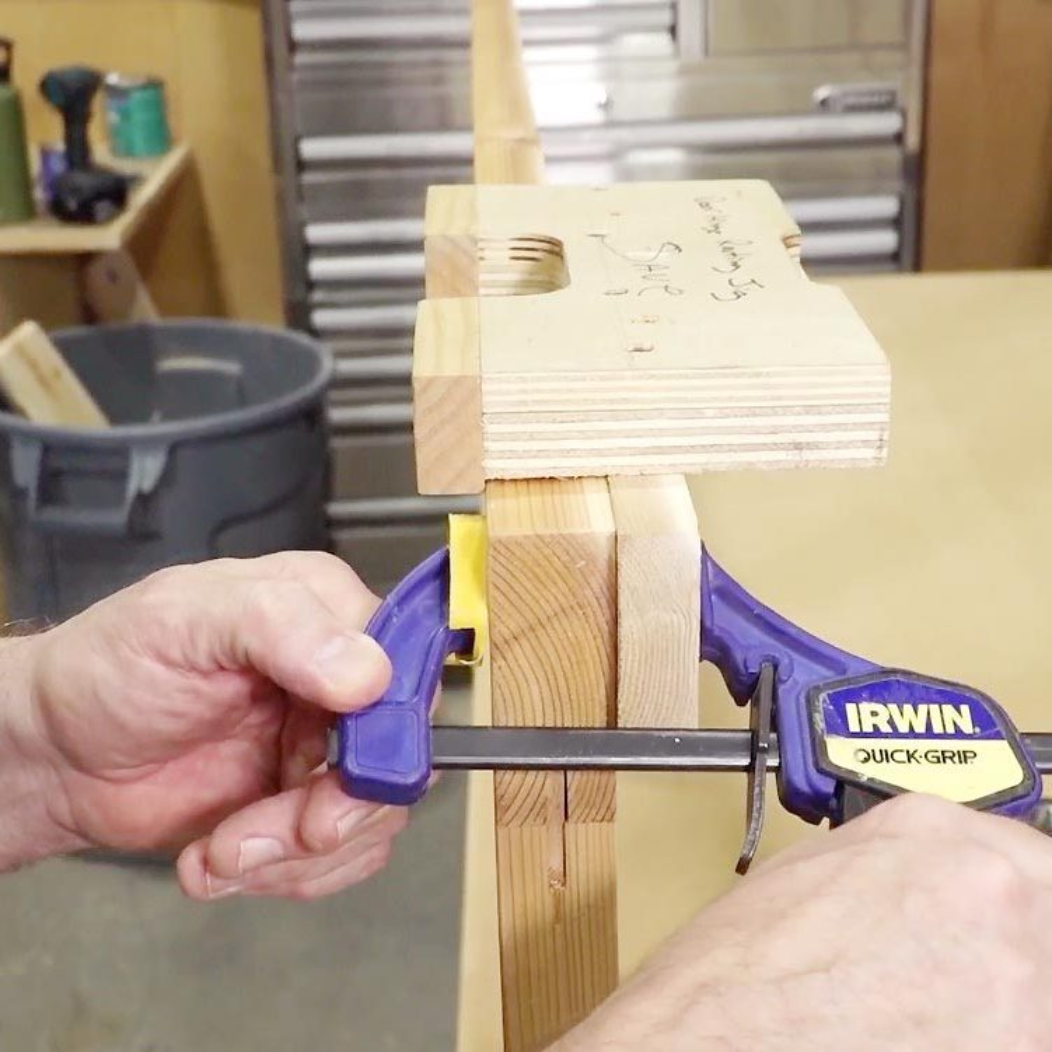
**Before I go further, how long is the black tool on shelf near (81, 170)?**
0.6 ft, roughly.

